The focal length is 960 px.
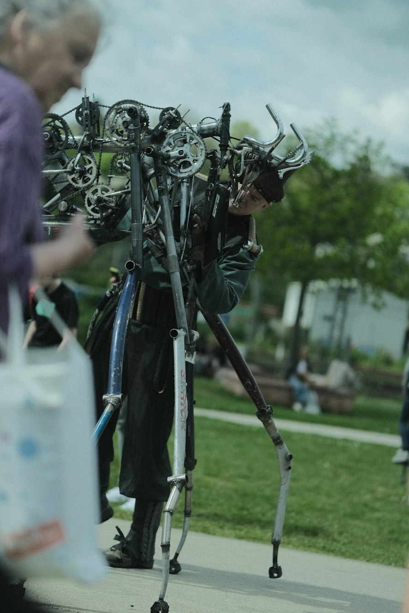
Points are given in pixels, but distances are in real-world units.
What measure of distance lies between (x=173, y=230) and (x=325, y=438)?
36.6 ft

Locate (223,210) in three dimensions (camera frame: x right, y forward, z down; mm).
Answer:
(85, 4209, -422)

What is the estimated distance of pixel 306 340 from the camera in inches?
1570

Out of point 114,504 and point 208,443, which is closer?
point 114,504

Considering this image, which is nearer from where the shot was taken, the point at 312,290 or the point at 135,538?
the point at 135,538

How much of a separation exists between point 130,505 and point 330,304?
45196mm

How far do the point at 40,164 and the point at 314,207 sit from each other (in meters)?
24.2

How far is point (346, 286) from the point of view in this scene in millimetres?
28707

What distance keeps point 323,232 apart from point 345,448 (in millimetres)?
12194

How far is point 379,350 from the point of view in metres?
47.3

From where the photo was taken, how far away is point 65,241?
2.01 meters

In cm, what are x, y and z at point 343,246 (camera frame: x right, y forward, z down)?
(378, 2595, -162)

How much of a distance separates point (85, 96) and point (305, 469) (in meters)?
8.31

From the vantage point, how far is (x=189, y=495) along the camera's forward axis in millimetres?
4885

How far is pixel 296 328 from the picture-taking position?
26930 millimetres

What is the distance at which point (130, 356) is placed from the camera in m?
4.82

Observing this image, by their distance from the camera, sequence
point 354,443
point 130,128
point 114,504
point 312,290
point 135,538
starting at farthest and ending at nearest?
point 312,290
point 354,443
point 114,504
point 135,538
point 130,128

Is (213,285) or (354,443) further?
(354,443)

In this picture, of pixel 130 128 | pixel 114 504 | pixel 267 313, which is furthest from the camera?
pixel 267 313

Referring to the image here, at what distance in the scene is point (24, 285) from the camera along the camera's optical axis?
6.23 ft

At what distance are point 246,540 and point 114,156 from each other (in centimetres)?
359

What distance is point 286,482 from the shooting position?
4.92m

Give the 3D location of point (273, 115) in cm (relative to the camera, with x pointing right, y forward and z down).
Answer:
(32, 447, -89)
